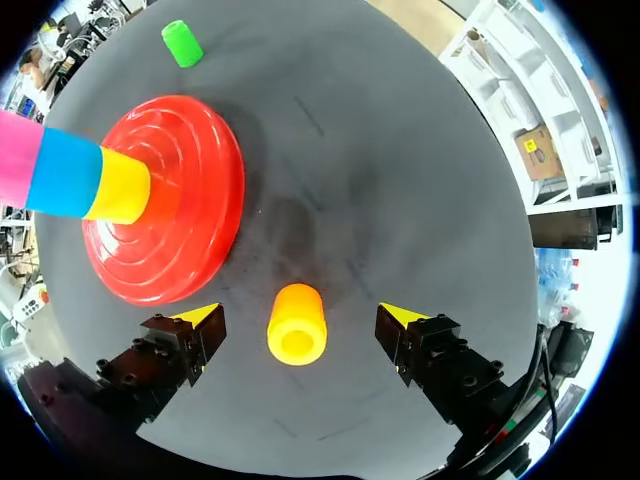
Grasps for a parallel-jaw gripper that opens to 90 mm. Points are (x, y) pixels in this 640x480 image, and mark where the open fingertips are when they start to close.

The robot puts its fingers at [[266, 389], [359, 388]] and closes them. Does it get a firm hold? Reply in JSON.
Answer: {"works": false, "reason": "misses"}

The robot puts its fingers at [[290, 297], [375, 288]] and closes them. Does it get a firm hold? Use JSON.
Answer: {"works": false, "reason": "finger_hits_object"}

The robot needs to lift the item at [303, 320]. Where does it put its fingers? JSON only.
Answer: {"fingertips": [[258, 318], [341, 313]]}

